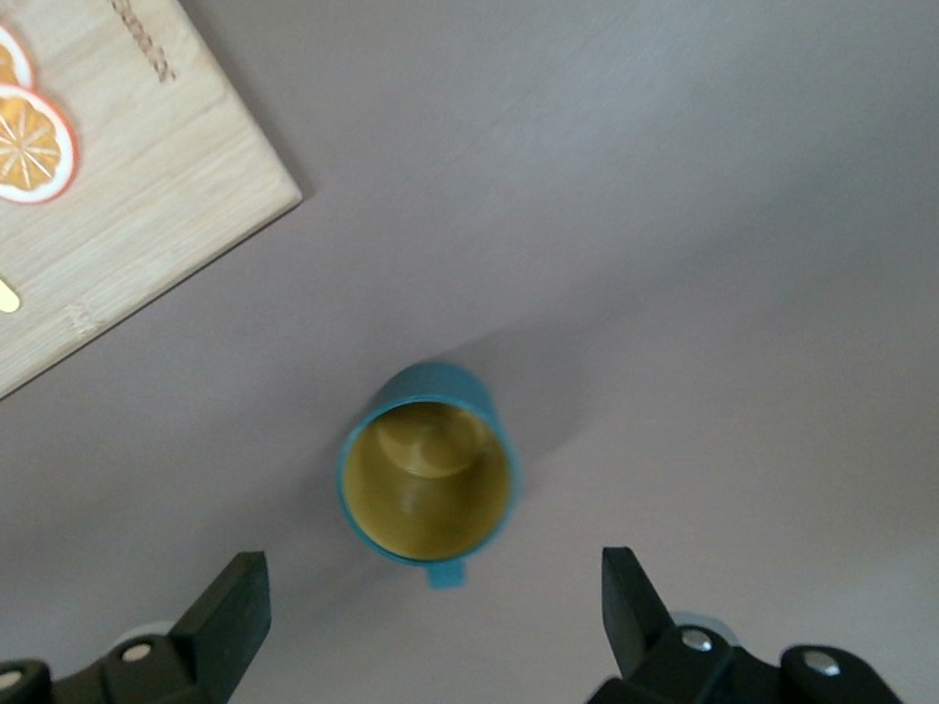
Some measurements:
### Looking at this image, which object is farther from the gripper's fingertips: the cutting board at (132, 248) or the cup at (427, 481)? Answer in JSON.
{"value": "cutting board"}

### For reaching the cup at (427, 481), does the orange slice at (31, 144) go up or down in the picture? Answer in JSON.
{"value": "down"}

### which way do i move the gripper sideways to get away from the orange slice at (31, 144)? Answer in JSON.
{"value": "right"}

